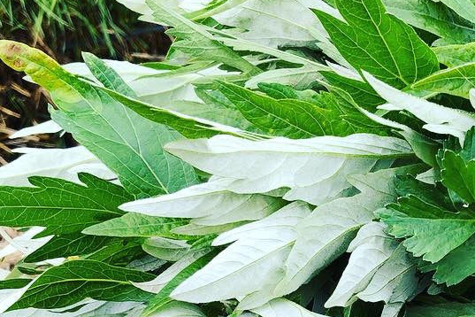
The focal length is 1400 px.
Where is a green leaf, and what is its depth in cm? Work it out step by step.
Location: (105, 126)
Opposite edges: (0, 42), (181, 187)
Apparent span = √((181 − 0)² + (187 − 42)²) = 232 px
True span ≈ 12.6 cm
Depth = focal length × true span ÷ apparent span = 1400 × 12.6 ÷ 232 = 76.0 cm
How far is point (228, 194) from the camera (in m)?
0.732
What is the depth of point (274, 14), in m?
0.829
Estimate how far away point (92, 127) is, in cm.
75.4
